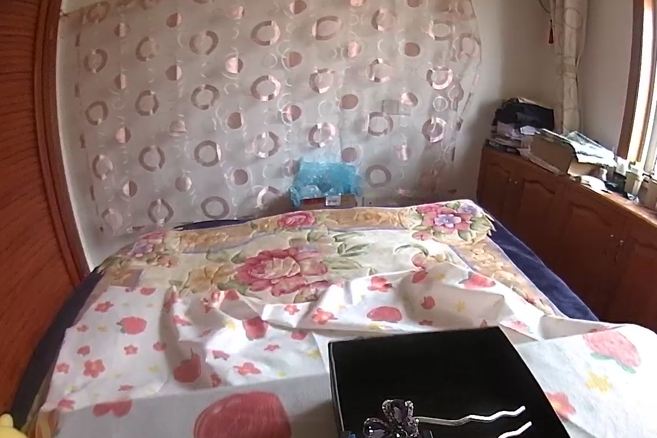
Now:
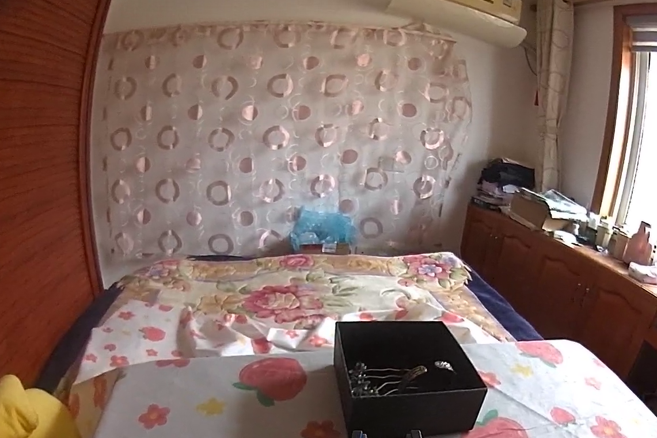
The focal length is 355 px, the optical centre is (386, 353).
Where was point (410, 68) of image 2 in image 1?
[410, 5]
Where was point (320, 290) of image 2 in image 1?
[323, 251]
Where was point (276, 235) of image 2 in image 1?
[275, 191]
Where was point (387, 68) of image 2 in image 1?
[384, 7]
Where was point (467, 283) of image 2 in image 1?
[490, 234]
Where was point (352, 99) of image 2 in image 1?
[347, 41]
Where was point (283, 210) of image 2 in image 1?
[280, 164]
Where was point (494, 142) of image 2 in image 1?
[508, 81]
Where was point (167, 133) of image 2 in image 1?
[145, 99]
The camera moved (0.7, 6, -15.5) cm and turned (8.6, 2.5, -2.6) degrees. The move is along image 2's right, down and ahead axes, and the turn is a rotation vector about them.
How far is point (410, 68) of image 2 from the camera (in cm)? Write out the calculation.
Match in image 1: (410, 5)
Lens distortion: too large to triangulate
Estimated depth ≈ 161.7 cm
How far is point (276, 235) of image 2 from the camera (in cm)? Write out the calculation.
Match in image 1: (275, 191)
Lens distortion: too large to triangulate
Estimated depth ≈ 201.3 cm
